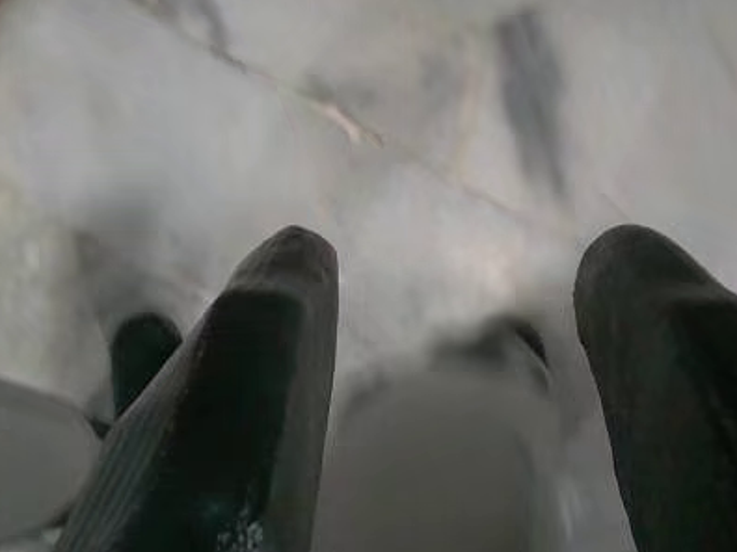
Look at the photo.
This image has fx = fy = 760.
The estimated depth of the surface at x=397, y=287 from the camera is 64.7 cm.
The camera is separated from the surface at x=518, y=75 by 62.6 cm.
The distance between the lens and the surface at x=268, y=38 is 67.3 cm.
